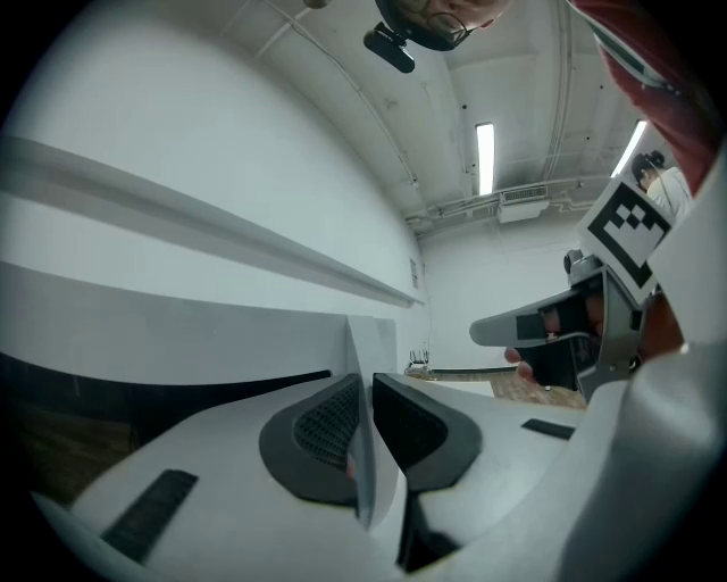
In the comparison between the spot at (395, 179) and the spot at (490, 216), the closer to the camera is the spot at (395, 179).
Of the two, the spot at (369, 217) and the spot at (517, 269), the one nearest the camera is the spot at (369, 217).
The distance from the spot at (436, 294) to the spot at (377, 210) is 2.19 m.
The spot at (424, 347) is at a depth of 3.08 m.
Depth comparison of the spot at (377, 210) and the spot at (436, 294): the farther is the spot at (436, 294).
